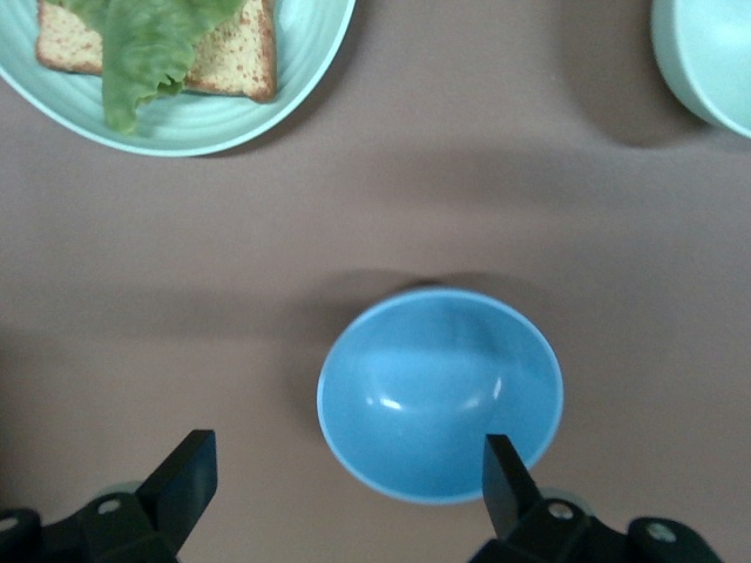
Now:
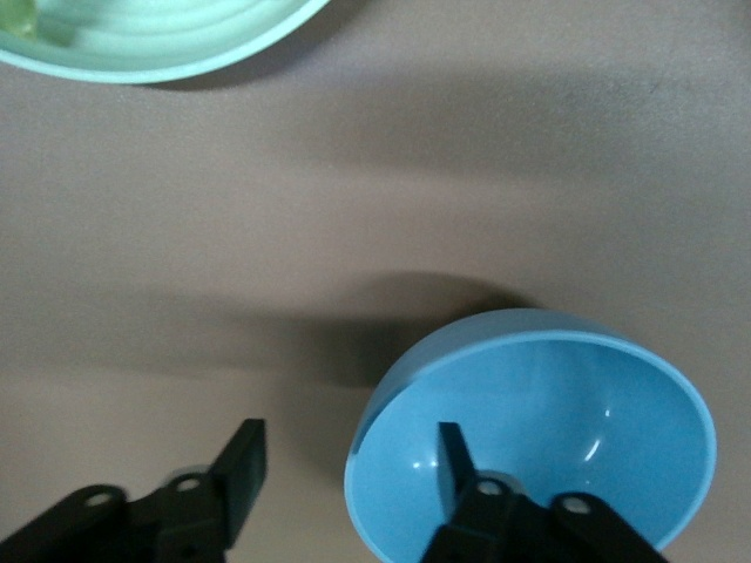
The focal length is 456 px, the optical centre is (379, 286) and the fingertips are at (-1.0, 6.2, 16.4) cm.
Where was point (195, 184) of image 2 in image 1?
[219, 216]
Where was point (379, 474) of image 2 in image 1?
[344, 403]
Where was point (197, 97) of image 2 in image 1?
[222, 162]
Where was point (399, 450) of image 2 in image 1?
[357, 389]
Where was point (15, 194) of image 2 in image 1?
[105, 227]
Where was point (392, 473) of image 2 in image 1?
[353, 404]
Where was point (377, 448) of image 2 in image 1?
[338, 382]
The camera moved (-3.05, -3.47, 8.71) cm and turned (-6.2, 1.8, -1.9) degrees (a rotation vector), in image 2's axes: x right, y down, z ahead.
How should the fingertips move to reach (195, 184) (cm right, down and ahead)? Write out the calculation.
Same point in image 1: (219, 216)
Lens distortion: small
With the camera's turn undone = (219, 216) rotated by (6.2, -1.8, 1.9) degrees = (202, 158)
Disparity in y = 158 - 184 = -26 px
Pixels from centre = 158 - 286 = -128 px
Depth = (focal length * move down - pixels from centre * move ahead) / disparity = (456 * (-3.47) - (-128) * 8.71) / (-26) = (-1582.32 - (-1114.88)) / (-26) = -467.44 / (-26) = 18.0 cm
Right of the camera = (x - centre x) * depth / focal length = (195 - 379) * 18.0 / 456 = -7.3 cm
Down from the camera = (y - centre y) * depth / focal length = (184 - 286) * 18.0 / 456 = -4.0 cm
Offset = (right, down, depth) - fingertips = (-7.3, -4.0, 18.0) - (-1.0, 6.2, 16.4) = (-6.3, -10.2, 1.6) cm
Would closing now pinch that exact spot? no
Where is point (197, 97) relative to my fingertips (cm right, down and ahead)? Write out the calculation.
Same point in image 1: (222, 162)
Lens distortion: small
With the camera's turn undone = (222, 162) rotated by (6.2, -1.8, 1.9) degrees = (205, 100)
Disparity in x = 205 - 197 = 8 px, too small to triangulate
Depth by eye ≈ 16.1 cm
Right of the camera = (x - centre x) * depth / focal length = (197 - 379) * 16.1 / 456 = -6.4 cm
Down from the camera = (y - centre y) * depth / focal length = (97 - 286) * 16.1 / 456 = -6.7 cm
Offset = (right, down, depth) - fingertips = (-6.4, -6.7, 16.1) - (-1.0, 6.2, 16.4) = (-5.4, -12.9, -0.3) cm
Would closing now pinch that exact spot? no
